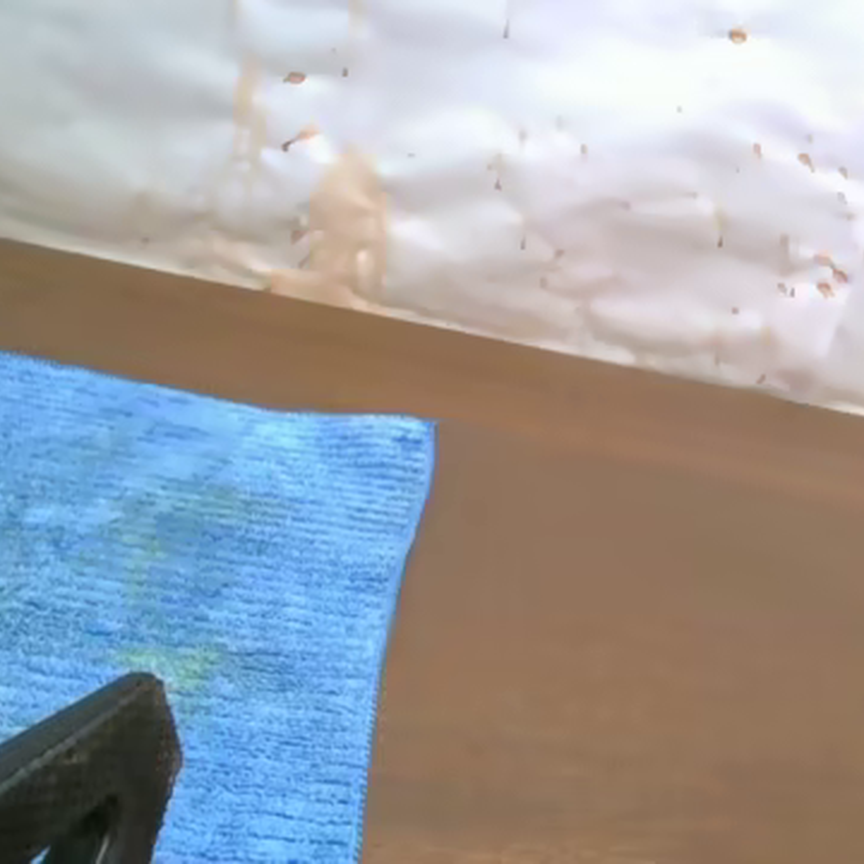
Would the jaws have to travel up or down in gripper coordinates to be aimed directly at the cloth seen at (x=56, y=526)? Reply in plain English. In gripper coordinates, the vertical direction toward the cloth seen at (x=56, y=526) is down.
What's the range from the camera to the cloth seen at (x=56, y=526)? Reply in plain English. The cloth sits 33.6 cm from the camera.
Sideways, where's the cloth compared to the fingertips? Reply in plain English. Centering the tool tip on the cloth calls for a sideways translation of 21.6 cm left.
